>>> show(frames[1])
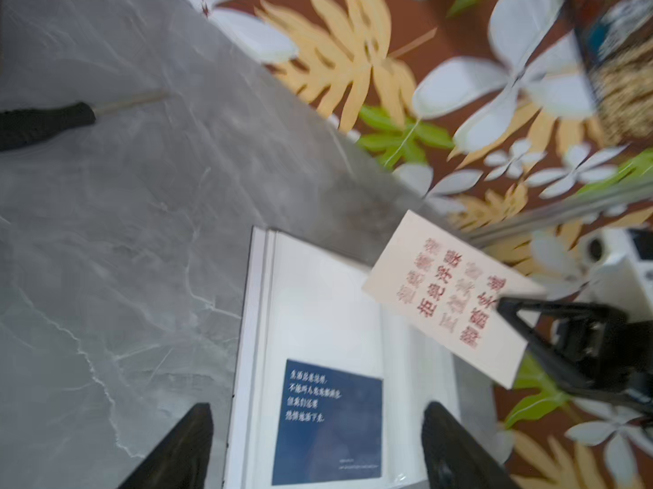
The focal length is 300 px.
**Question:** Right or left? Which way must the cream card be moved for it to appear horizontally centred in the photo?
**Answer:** Left

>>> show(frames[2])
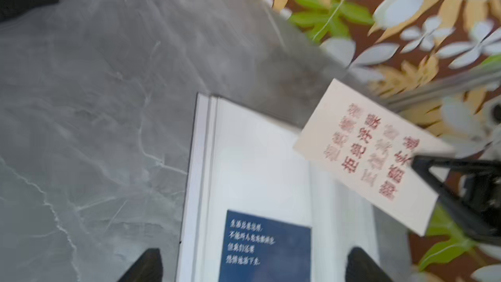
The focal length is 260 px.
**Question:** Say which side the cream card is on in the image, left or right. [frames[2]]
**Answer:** Right

